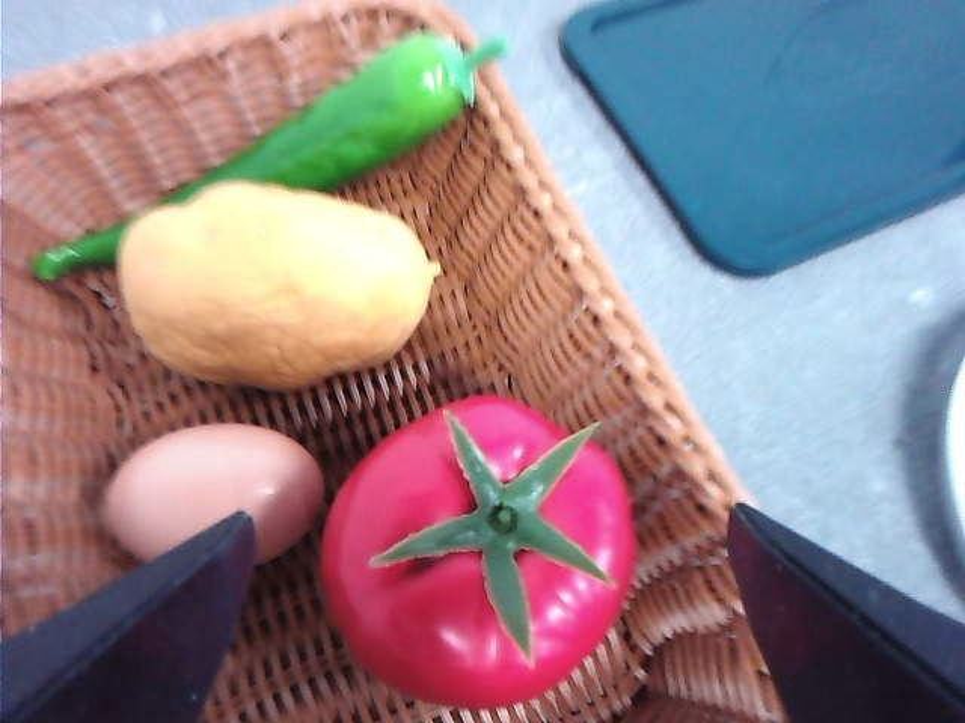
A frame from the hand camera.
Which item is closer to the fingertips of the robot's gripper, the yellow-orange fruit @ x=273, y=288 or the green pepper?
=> The yellow-orange fruit.
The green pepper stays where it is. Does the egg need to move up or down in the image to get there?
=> Up.
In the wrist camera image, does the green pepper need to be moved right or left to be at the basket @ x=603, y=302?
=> Right.
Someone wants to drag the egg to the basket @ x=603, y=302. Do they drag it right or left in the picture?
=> Right.
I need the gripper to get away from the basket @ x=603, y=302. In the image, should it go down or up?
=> Down.
